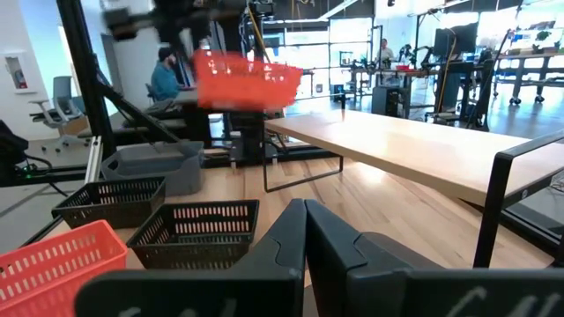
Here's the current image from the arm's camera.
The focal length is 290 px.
After spinning the image a full circle, would the black basket at (195,236) lie right or left of centre?
=> left
Should a rope on the orange basket at (46,269) be pulled rightwards to centre it in the frame?
=> yes
